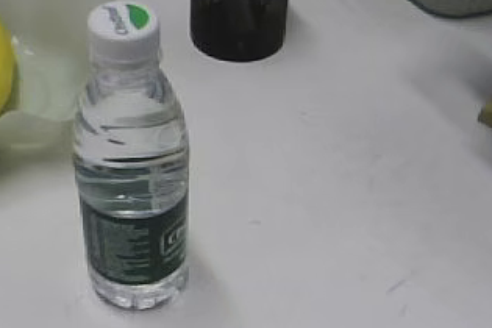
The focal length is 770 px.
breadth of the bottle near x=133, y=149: 0.055 metres.
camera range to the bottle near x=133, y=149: 0.358 metres.
